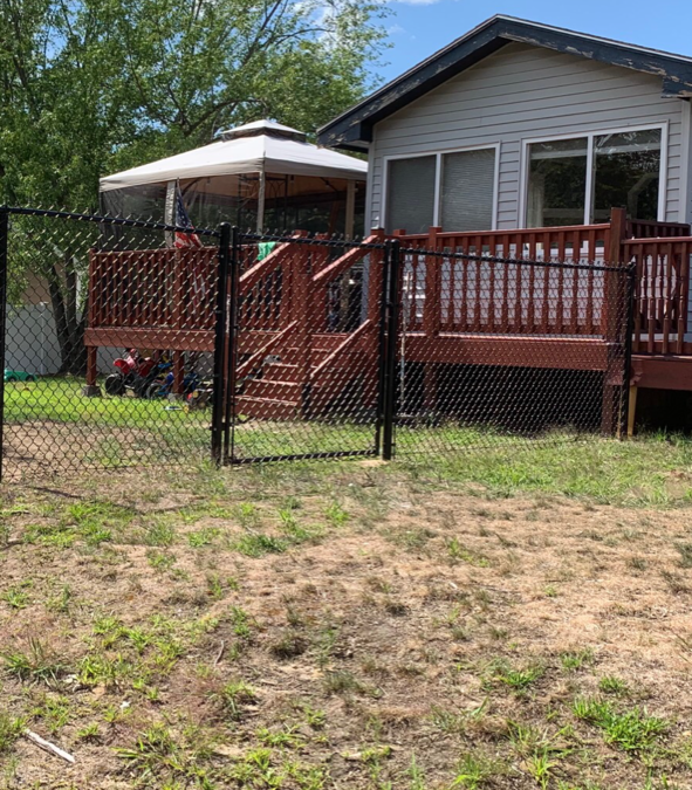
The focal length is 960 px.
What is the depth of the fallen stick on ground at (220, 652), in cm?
327.9
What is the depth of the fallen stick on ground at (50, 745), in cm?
269.5
